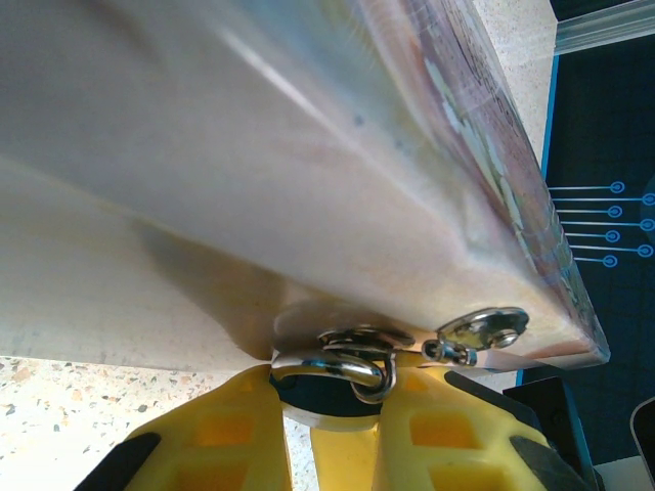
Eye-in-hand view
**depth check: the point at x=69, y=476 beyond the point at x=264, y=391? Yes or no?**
Yes

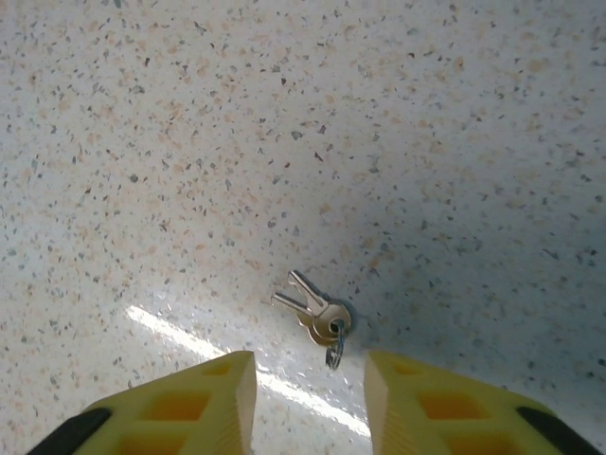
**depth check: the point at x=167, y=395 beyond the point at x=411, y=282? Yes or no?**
No

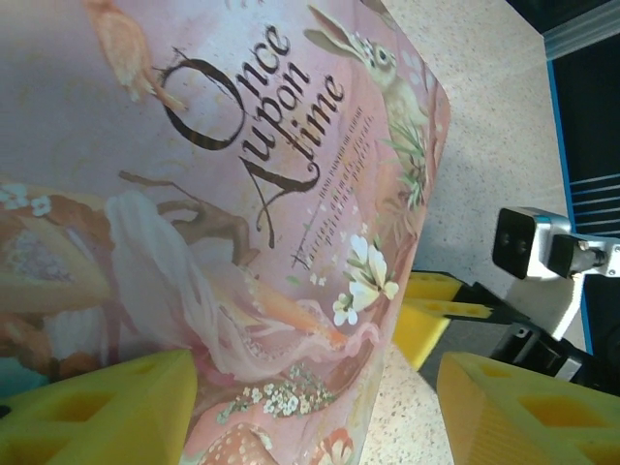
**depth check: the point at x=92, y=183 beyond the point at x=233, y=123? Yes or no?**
No

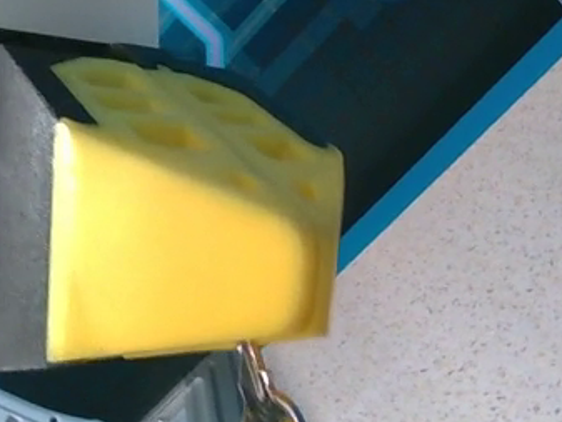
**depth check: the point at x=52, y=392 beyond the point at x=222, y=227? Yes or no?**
Yes

